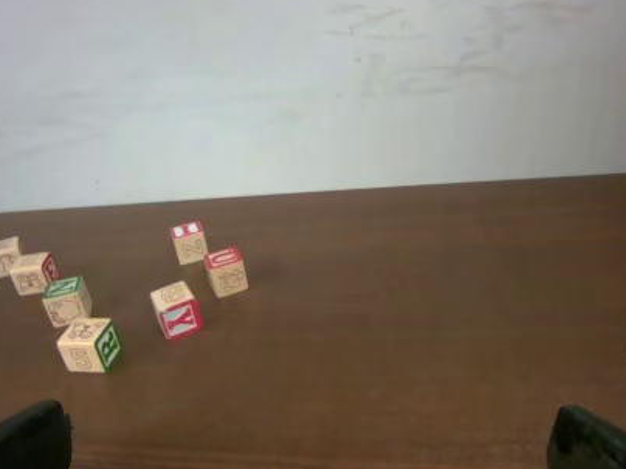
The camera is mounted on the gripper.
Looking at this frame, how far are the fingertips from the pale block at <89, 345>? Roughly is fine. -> 31 cm
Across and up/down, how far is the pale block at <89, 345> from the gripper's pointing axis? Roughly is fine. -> left: 16 cm; down: 15 cm
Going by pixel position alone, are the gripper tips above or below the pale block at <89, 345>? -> below
